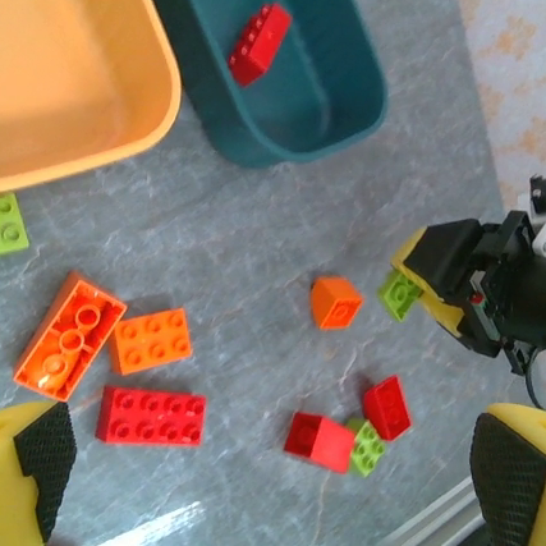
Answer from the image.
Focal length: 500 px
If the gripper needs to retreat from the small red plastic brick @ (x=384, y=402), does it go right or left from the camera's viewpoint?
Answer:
left
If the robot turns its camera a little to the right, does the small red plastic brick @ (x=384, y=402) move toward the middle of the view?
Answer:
yes
